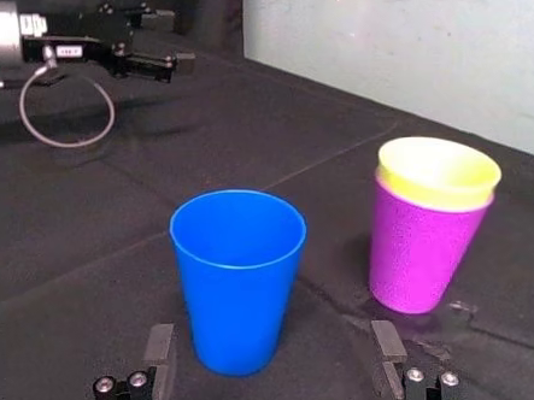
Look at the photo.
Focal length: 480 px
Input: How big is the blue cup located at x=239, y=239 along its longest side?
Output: Best guess, 9.5 centimetres.
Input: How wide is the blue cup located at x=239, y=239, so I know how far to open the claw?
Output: Just about 5.0 centimetres.
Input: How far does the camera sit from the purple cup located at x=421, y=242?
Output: Looks like 25.2 centimetres.
